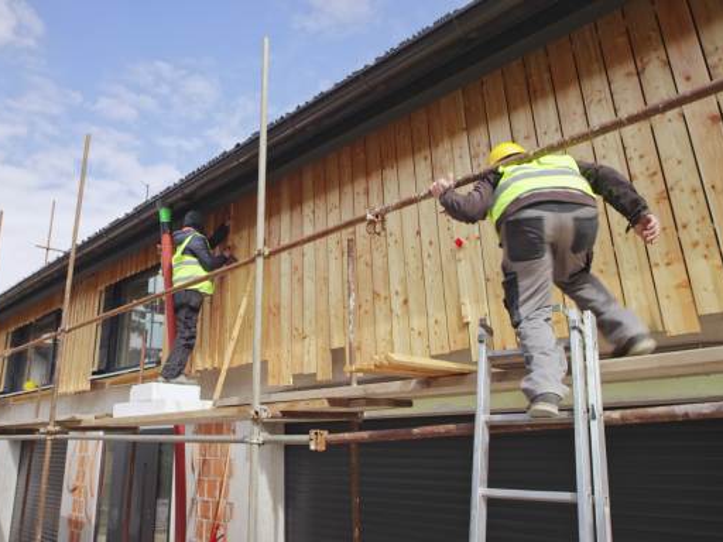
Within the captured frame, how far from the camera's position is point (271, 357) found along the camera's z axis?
18.2 ft

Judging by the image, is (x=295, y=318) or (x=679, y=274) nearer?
(x=679, y=274)

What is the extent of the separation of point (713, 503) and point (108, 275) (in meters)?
8.61

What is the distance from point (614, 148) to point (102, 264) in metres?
8.22

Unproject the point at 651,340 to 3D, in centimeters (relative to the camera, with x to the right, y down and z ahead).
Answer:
(156, 38, 303)

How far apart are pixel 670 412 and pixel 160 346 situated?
7.16 meters

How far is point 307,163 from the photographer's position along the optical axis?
236 inches

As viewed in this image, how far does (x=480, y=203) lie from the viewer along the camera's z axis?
3.17 metres

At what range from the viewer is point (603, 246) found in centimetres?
380

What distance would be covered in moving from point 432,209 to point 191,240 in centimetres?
296

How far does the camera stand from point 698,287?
11.1 feet

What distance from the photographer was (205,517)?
6245mm

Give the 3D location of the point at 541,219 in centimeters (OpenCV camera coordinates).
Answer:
(97, -28, 302)

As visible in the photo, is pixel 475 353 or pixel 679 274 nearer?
pixel 679 274

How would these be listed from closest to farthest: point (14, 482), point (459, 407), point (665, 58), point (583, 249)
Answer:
point (583, 249) → point (665, 58) → point (459, 407) → point (14, 482)

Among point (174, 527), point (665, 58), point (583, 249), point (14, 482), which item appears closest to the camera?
point (583, 249)

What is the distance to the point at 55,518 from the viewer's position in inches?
369

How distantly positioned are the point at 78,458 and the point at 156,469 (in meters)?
2.40

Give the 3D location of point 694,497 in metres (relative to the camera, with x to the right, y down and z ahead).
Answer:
(2.05, 1.40, 3.51)

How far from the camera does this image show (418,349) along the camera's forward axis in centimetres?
449

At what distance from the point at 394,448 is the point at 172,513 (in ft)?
11.8

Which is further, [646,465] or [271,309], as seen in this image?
[271,309]

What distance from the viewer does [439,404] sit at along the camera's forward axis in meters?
4.70
